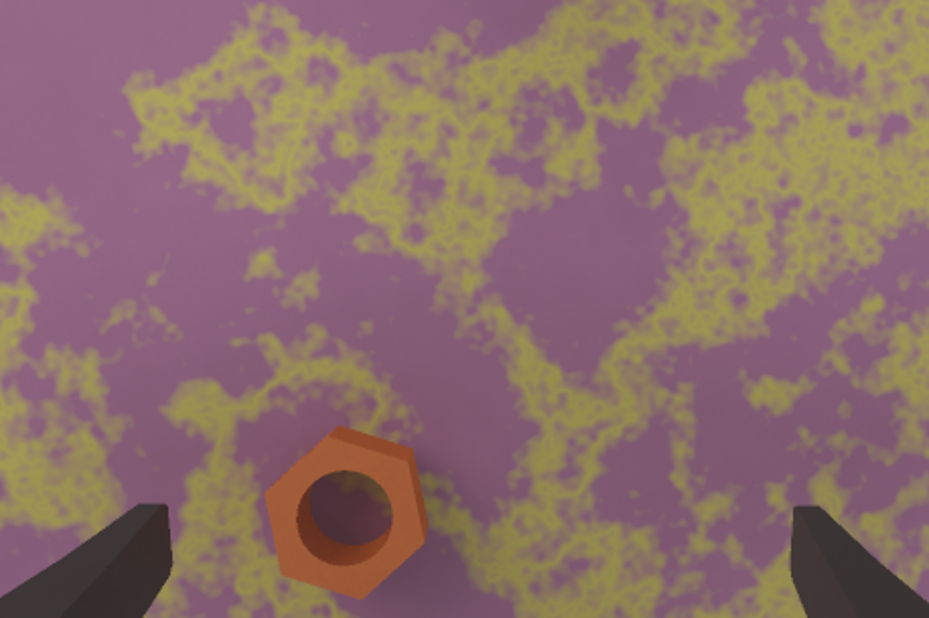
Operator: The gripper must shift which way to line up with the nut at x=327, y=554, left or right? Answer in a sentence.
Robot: Horizontally, the nut at x=327, y=554 is offset from the gripper to the left.
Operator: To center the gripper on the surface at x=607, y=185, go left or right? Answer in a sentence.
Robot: To line up with the surface at x=607, y=185, the gripper must shift right.
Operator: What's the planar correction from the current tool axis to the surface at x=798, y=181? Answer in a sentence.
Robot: Getting the TCP in line with the surface at x=798, y=181 takes 6 cm to the right and 4 cm up.
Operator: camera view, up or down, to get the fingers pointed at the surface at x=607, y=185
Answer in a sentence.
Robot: As shown by the wrist cam, the gripper reaches the surface at x=607, y=185 in aim by moving up.
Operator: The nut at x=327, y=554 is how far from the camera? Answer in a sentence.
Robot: Seen from the camera, the nut at x=327, y=554 lies at a depth of 18 cm.
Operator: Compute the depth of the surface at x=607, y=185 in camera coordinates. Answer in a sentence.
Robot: The z-distance from the camera to the surface at x=607, y=185 is 20 cm.
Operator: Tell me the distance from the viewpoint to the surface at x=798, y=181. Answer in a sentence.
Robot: Along the camera's viewing axis, the surface at x=798, y=181 is 20 cm out.
